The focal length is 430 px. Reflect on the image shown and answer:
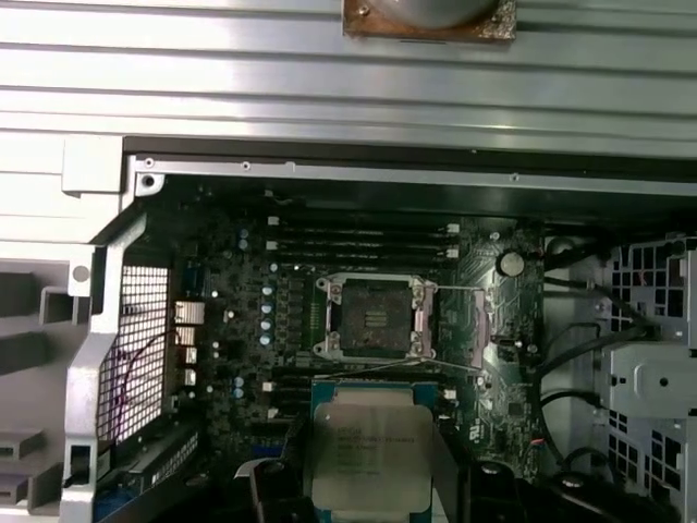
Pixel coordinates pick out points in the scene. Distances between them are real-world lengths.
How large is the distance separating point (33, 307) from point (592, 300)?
0.50 meters

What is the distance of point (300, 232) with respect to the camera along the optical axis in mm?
367

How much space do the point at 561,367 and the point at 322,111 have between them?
1.031 feet

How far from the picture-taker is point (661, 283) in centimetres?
31.6

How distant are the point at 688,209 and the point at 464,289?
170mm

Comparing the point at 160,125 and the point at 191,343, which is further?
the point at 160,125

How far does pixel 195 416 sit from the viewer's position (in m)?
0.36

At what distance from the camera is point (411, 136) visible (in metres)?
0.39

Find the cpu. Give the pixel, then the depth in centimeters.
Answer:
(370,453), 15.3 centimeters

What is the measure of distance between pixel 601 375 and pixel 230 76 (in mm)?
390

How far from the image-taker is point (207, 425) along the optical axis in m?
0.36

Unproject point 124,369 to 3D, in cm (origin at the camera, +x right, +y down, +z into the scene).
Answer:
(-13.4, 6.2, 25.8)

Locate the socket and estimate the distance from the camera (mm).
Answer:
(370, 317), 366 mm

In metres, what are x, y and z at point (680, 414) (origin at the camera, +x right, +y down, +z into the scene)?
(0.222, 0.098, 0.284)

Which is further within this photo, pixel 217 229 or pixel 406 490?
pixel 217 229

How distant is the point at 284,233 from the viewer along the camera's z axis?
1.198 ft

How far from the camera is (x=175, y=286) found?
1.131ft

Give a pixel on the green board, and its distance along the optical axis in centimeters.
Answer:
(234, 326), 36.7 centimeters

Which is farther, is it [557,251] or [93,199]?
[557,251]

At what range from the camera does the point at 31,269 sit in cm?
38.4
